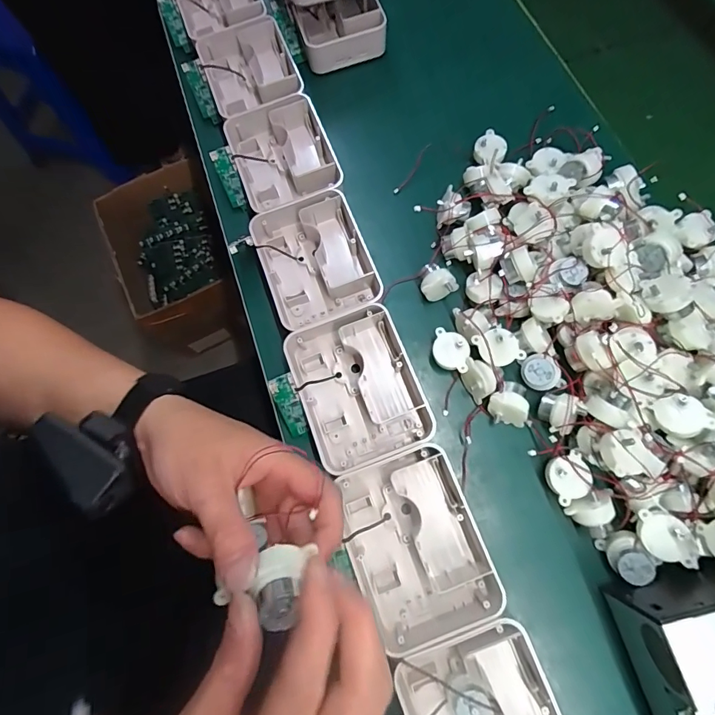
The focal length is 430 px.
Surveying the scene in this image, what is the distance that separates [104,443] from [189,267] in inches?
35.04

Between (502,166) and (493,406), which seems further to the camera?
(502,166)

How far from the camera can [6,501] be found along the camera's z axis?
0.911 ft

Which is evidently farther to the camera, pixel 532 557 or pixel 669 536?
pixel 532 557

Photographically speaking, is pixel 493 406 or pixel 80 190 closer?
pixel 493 406

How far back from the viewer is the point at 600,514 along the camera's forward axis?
13.88 inches

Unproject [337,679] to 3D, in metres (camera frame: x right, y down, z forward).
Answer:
(-0.009, 0.137, 0.206)

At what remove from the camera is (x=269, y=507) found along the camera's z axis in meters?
0.289

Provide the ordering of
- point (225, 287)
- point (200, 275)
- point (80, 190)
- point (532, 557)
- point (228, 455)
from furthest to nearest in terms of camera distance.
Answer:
point (80, 190), point (200, 275), point (225, 287), point (532, 557), point (228, 455)

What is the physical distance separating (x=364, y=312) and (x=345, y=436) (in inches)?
4.46

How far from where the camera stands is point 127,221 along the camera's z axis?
1.020 meters

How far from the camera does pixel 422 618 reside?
0.368 meters

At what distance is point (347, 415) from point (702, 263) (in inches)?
13.91

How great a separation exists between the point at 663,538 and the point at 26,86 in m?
1.658

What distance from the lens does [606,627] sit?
0.365 metres

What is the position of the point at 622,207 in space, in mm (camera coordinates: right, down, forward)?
(238, -138, 385)

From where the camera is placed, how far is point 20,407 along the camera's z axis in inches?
12.43

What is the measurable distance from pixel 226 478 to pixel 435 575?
214 mm

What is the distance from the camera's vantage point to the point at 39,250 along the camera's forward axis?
1324 millimetres

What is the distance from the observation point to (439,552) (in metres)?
0.381

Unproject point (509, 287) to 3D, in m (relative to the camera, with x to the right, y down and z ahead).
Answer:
(0.138, -0.067, 0.396)

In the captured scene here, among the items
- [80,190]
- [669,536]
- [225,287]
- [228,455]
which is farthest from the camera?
[80,190]

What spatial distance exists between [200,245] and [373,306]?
0.812 meters
